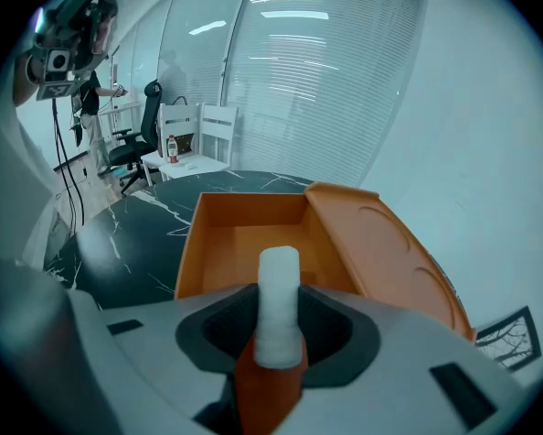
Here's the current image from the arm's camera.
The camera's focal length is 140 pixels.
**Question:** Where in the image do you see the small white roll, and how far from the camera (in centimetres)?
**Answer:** [281, 275], 10 centimetres

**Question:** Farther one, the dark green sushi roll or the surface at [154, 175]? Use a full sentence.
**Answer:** I can't spot any dark green sushi roll.

